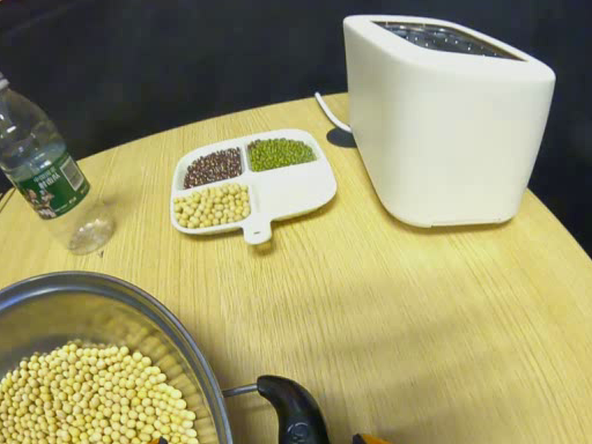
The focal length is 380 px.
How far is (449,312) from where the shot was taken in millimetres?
236

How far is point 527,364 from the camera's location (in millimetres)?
196

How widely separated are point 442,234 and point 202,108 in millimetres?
382

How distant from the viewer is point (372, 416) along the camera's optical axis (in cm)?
18.7

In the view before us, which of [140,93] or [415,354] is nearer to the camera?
[415,354]

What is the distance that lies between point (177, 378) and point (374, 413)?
4.87 inches

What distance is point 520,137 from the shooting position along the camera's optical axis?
0.225 meters

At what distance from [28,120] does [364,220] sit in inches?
12.09

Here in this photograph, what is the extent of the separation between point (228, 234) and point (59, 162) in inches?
6.77

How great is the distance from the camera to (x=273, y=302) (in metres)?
0.264

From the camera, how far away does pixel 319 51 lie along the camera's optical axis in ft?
1.560

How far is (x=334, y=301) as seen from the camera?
0.260m

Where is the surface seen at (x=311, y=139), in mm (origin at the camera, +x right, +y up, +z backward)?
(19, 104, -400)

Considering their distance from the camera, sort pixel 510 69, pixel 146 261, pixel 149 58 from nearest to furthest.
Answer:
pixel 510 69 < pixel 146 261 < pixel 149 58

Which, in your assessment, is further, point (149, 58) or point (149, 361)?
point (149, 58)

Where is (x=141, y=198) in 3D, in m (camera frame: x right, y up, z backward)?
(-0.167, 0.034, -0.381)

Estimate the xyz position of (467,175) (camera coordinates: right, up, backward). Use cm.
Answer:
(12.5, 4.3, -25.0)

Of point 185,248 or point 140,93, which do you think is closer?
point 185,248

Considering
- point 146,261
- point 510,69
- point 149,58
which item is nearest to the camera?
point 510,69

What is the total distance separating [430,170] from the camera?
24.8 cm

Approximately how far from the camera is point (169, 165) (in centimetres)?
42.2

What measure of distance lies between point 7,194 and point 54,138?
32.2cm
